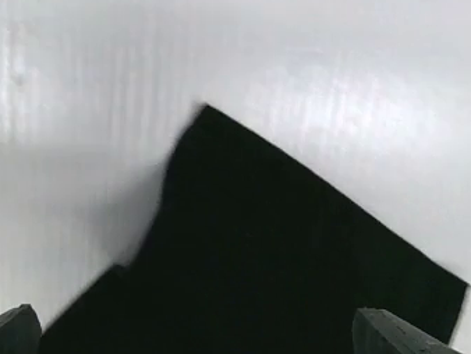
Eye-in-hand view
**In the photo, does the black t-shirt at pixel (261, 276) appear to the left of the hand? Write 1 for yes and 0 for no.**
0

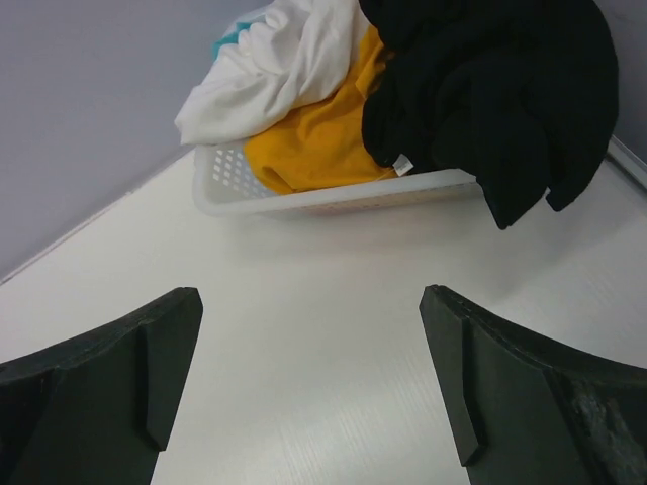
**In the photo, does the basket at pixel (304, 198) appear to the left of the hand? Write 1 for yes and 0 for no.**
1

